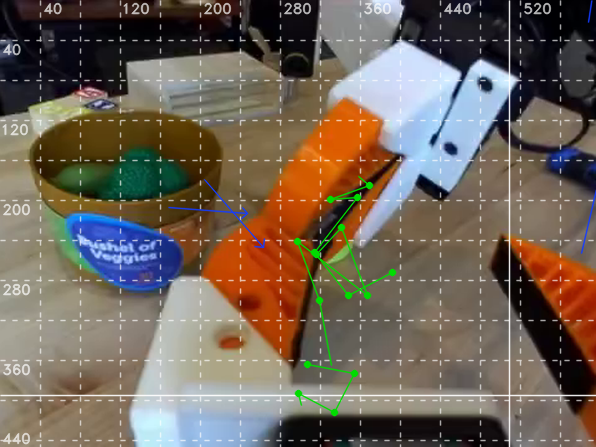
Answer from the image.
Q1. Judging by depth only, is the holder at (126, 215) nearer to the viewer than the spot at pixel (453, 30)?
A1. no

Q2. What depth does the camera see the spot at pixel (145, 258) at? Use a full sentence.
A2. In camera coordinates, the spot at pixel (145, 258) has a depth of 32.7cm.

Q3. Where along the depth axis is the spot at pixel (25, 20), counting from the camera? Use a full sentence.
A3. The spot at pixel (25, 20) sits 123.6cm from the camera.

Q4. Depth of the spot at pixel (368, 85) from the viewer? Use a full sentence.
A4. The camera depth at the spot at pixel (368, 85) is 17.8cm.

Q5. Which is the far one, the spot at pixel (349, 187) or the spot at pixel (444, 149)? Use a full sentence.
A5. When the spot at pixel (349, 187) and the spot at pixel (444, 149) are compared by camera distance, the farther is the spot at pixel (444, 149).

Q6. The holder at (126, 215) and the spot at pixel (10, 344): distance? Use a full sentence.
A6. Measured in 3D, the distance from the holder at (126, 215) to the spot at pixel (10, 344) is 12.5cm.

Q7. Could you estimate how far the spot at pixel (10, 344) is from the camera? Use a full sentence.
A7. In this image, the depth of the spot at pixel (10, 344) is roughly 30.9cm.

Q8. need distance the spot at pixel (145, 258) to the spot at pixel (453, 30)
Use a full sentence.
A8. distance from the spot at pixel (145, 258) to the spot at pixel (453, 30) is roughly 24.6cm

